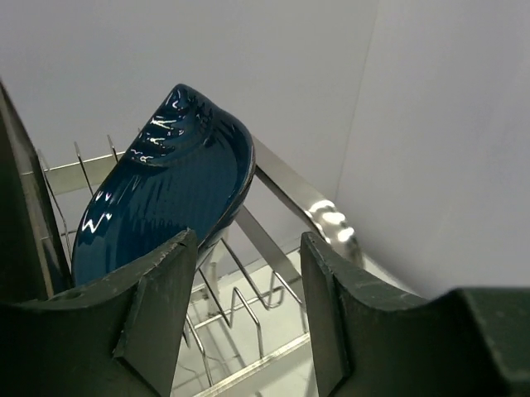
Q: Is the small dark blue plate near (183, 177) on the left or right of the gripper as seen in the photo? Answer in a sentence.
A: The small dark blue plate near (183, 177) is positioned to the gripper's left.
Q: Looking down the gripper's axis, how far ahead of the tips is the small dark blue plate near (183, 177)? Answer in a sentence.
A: Along where the gripper points, the separation between its tips and the small dark blue plate near (183, 177) is 3.8 inches.
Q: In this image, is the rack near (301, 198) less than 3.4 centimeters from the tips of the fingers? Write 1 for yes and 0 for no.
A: 0
